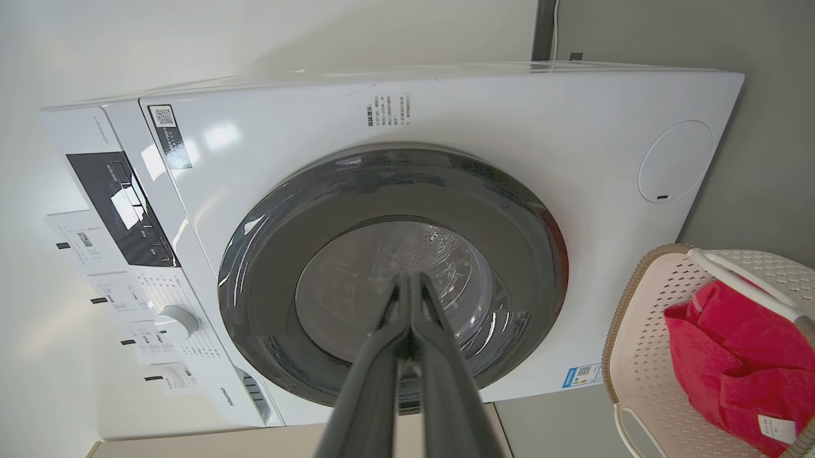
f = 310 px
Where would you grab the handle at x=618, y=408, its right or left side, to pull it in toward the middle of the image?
left
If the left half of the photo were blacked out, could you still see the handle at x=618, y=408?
yes
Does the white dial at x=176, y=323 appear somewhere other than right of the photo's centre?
yes
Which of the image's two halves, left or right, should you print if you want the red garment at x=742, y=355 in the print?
right
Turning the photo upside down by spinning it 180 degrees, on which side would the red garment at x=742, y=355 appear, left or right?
left
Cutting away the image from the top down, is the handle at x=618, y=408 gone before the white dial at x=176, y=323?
no
